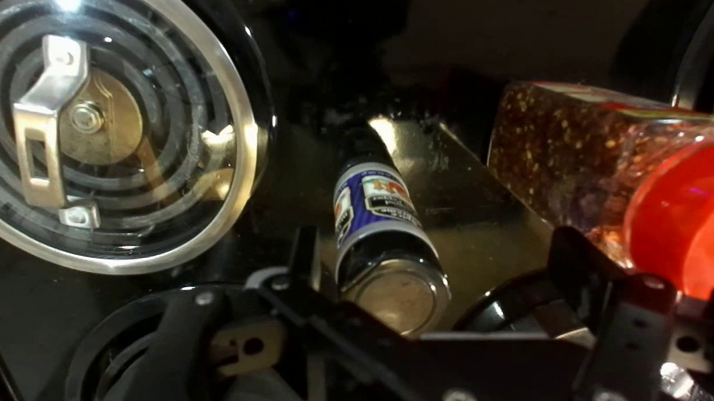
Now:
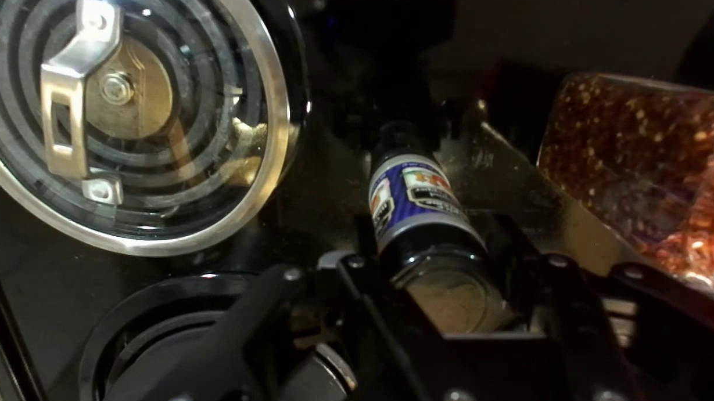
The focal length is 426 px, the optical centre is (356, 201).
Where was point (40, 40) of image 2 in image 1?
[7, 75]
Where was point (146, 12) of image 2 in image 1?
[107, 40]
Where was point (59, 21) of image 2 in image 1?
[24, 56]
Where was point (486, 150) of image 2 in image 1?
[441, 154]
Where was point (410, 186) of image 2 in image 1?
[368, 195]
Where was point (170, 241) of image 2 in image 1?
[148, 259]
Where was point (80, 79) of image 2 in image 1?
[53, 116]
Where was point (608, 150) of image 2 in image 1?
[542, 154]
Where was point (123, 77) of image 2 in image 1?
[92, 106]
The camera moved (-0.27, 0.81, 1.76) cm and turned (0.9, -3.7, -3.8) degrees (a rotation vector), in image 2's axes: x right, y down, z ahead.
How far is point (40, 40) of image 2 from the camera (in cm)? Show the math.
In image 1: (7, 75)
Lens distortion: small
Without the rotation = (7, 75) rotated by (-0.9, 3.7, 3.8) degrees = (60, 67)
Disparity in y = 67 - 40 = 27 px
Pixels from centre = 67 - 201 = -134 px
Depth = (focal length · move down - pixels from centre · move ahead) / disparity = (426 · 0.81 - (-134) · 1.76) / 27 = (345.06 - (-235.84)) / 27 = 580.9 / 27 = 21.5 cm
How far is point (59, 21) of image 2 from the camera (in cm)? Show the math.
In image 1: (24, 56)
Lens distortion: small
Without the rotation = (24, 56) rotated by (-0.9, 3.7, 3.8) degrees = (77, 50)
Disparity in y = 50 - 21 = 29 px
Pixels from centre = 50 - 201 = -151 px
Depth = (focal length · move down - pixels from centre · move ahead) / disparity = (426 · 0.81 - (-151) · 1.76) / 29 = (345.06 - (-265.76)) / 29 = 610.82 / 29 = 21.1 cm
